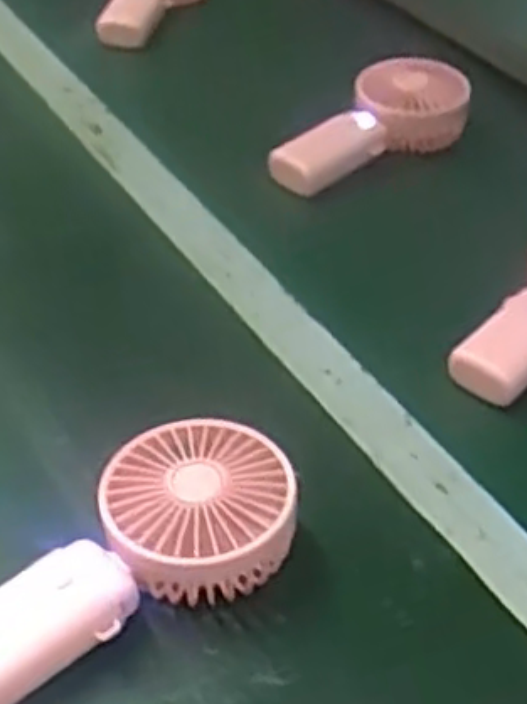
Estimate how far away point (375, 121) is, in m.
0.778
